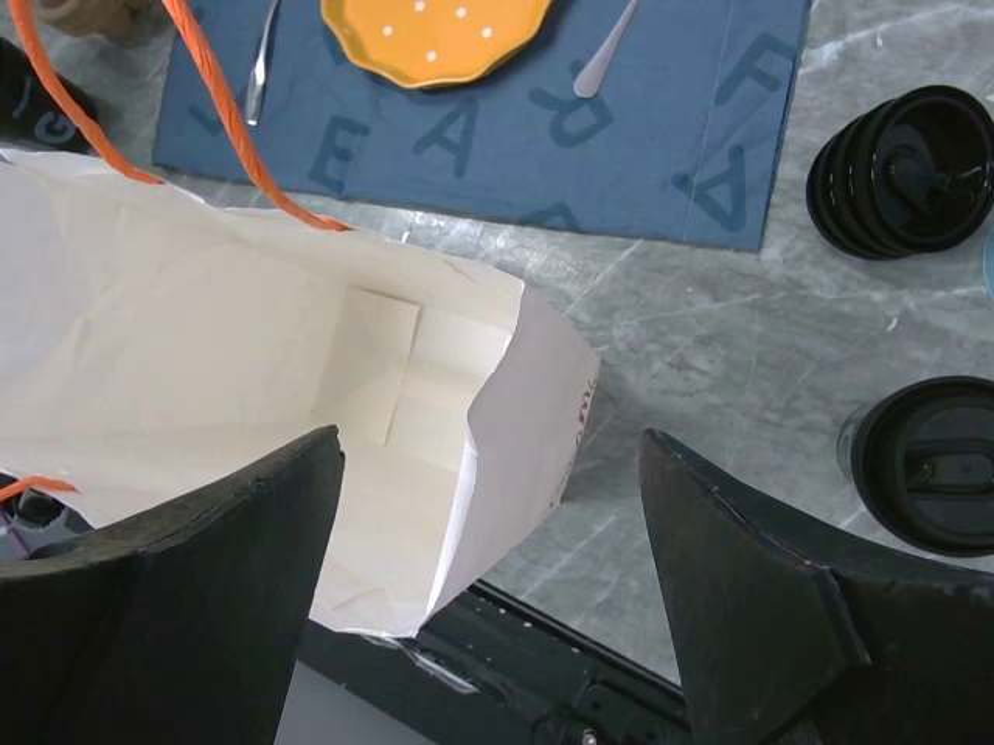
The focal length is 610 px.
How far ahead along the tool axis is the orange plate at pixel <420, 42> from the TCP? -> approximately 40.6 cm
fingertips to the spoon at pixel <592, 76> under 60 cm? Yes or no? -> yes
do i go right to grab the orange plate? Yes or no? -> no
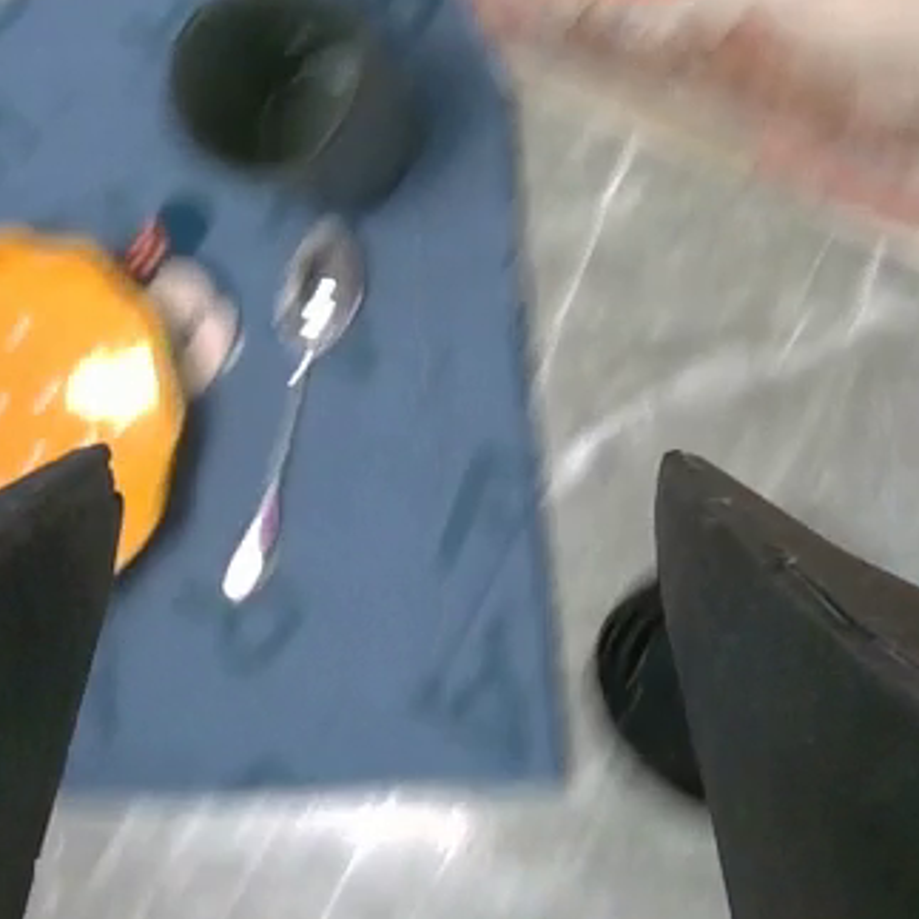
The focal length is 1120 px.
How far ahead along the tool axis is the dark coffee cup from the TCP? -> approximately 34.6 cm
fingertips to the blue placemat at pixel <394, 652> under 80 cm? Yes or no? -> yes
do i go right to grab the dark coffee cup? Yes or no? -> no
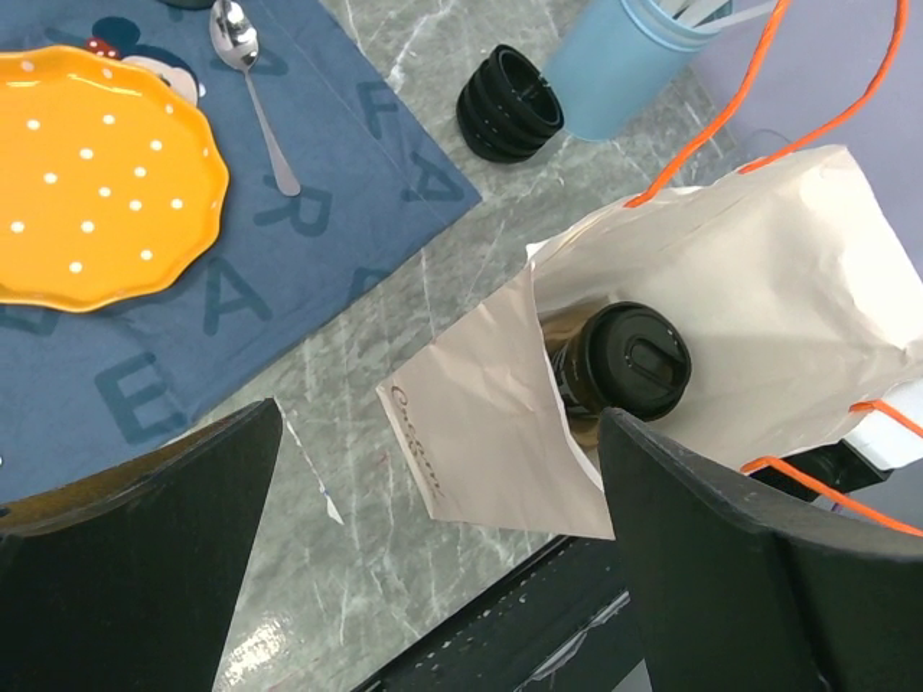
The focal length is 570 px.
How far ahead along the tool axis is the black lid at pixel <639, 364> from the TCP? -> approximately 16.5 cm
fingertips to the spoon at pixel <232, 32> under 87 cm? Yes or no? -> yes
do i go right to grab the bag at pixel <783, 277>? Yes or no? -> yes
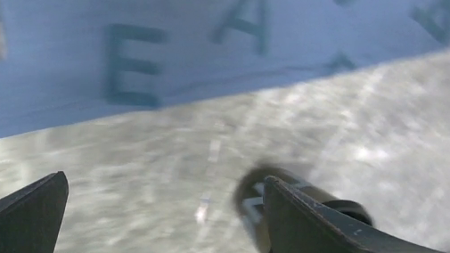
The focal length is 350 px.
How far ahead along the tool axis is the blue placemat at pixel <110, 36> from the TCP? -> approximately 12.2 cm
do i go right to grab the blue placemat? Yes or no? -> no
